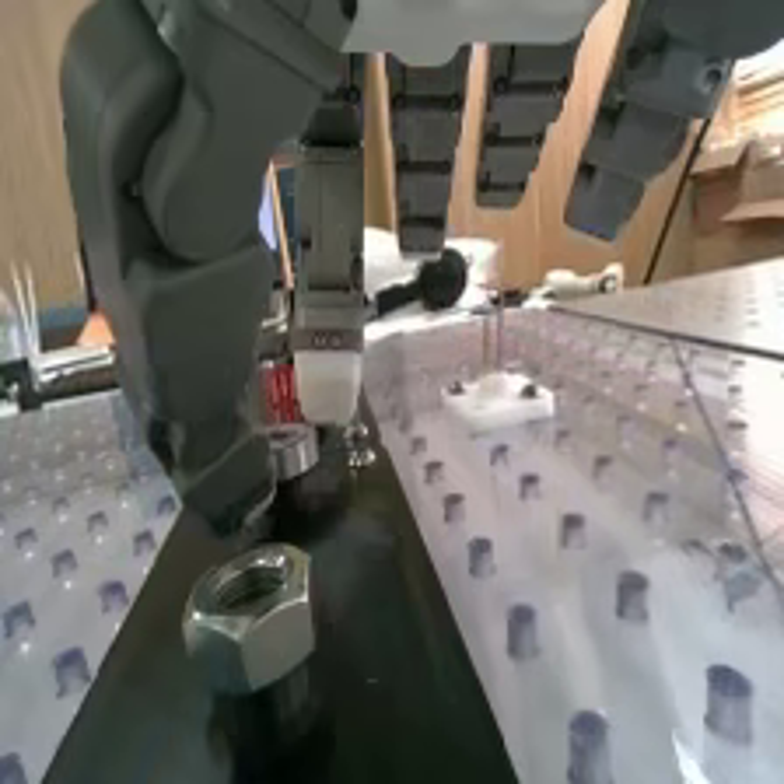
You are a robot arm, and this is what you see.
breadth of the hex nut	1.9 centimetres.
lens-to-hex nut distance	6.7 centimetres.
the bearing range from camera	13.2 centimetres.
